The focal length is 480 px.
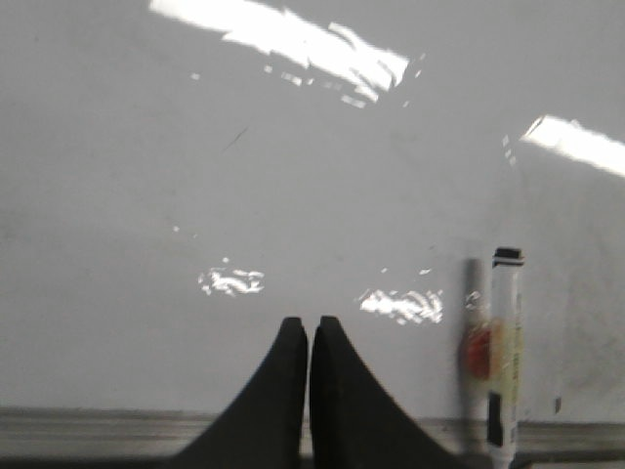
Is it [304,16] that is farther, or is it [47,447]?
[304,16]

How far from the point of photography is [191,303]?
224 millimetres

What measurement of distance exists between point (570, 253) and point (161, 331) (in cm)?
27.1

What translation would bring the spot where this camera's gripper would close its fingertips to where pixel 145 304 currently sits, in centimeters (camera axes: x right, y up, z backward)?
(-7.4, -0.7, -9.9)

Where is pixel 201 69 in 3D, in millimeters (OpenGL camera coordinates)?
(-52, 68, -226)

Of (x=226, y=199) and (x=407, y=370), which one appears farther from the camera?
(x=407, y=370)

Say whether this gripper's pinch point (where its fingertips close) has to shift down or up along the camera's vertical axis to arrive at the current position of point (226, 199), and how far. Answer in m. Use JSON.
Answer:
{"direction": "up", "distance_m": 0.040}

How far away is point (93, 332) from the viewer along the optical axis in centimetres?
20.7

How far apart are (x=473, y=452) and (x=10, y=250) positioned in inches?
10.50

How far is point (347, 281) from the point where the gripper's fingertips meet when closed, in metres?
0.143

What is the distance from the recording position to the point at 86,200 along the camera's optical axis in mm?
206

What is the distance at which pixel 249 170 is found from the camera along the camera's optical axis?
235 millimetres

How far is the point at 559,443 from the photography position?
317 millimetres

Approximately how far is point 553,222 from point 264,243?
20.5cm

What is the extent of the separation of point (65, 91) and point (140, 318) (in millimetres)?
101

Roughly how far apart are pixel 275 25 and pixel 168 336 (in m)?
0.158

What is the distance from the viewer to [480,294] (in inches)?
11.76

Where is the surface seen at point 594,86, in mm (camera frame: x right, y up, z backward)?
(198, 91, -343)

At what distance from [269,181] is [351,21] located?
0.325ft

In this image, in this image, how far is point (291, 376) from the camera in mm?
85

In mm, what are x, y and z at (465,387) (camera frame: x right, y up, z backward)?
(92, -104, -292)

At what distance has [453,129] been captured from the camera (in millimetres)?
289

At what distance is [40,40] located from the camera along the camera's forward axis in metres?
0.199

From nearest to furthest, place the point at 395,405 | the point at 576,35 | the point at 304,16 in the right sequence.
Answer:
the point at 395,405
the point at 304,16
the point at 576,35

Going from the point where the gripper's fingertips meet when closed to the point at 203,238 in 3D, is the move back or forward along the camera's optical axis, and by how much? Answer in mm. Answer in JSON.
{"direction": "forward", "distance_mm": 110}

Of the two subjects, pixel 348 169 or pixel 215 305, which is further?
pixel 348 169

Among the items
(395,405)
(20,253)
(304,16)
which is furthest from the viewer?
(304,16)
